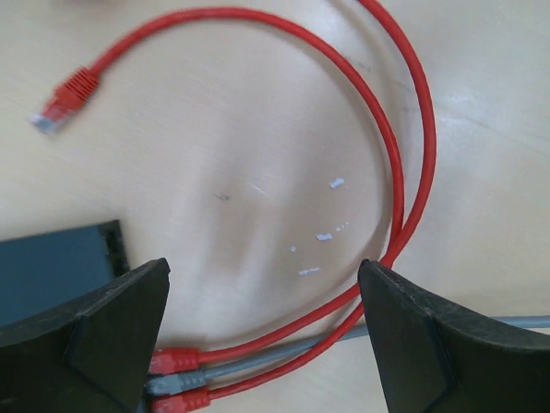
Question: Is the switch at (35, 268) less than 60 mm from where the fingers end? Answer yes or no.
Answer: no

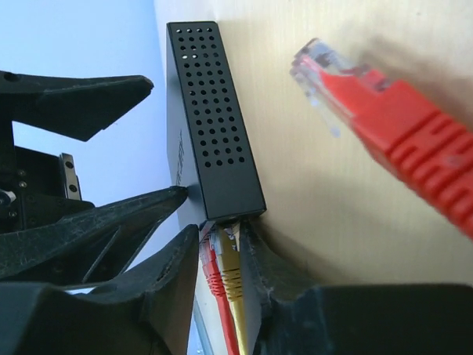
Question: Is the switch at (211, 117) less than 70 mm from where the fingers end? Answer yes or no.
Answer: yes

